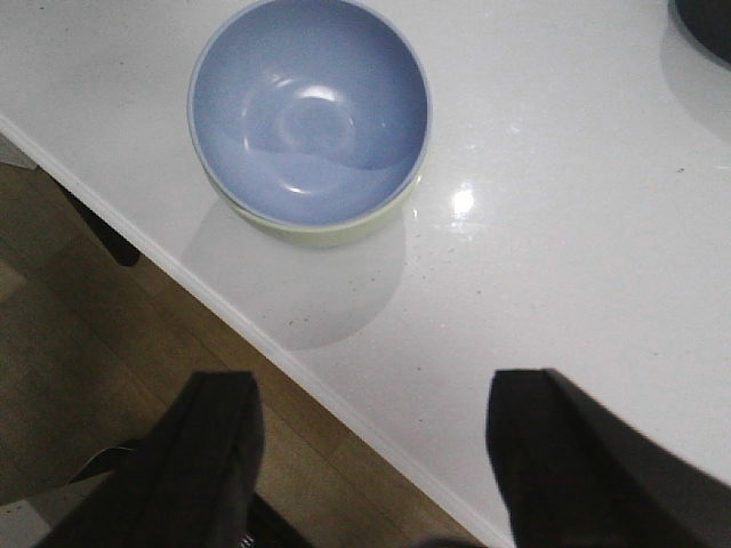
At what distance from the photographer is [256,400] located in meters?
0.102

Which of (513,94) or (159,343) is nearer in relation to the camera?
(513,94)

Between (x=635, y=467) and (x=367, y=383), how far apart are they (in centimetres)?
25.2

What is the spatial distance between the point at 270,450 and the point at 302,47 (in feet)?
2.726

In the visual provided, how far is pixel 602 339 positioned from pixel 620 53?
0.768 feet

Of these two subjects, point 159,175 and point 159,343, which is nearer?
point 159,175

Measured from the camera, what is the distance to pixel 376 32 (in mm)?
327

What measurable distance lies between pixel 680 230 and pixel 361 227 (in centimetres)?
21.1

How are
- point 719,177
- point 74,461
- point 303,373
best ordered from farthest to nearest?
point 74,461 → point 719,177 → point 303,373

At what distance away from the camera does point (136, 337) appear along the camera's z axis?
111.0 centimetres

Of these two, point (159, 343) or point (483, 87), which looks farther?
point (159, 343)

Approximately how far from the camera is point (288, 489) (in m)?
0.989

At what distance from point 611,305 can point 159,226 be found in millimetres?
288

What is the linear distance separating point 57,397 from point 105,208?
0.842m

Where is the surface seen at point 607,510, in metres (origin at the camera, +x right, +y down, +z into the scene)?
(0.034, 0.034, 0.078)

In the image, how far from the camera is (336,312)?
1.116 ft

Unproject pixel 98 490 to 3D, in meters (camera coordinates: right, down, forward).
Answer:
(-0.036, 0.031, 0.077)

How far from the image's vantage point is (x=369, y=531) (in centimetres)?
96.0

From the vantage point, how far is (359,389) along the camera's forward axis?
0.320 m

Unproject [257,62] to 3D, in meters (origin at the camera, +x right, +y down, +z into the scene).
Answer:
(-0.063, -0.120, 0.342)

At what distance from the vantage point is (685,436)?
0.307 m

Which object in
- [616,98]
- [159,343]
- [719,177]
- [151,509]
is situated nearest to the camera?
[151,509]

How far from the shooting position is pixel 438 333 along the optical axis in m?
0.333
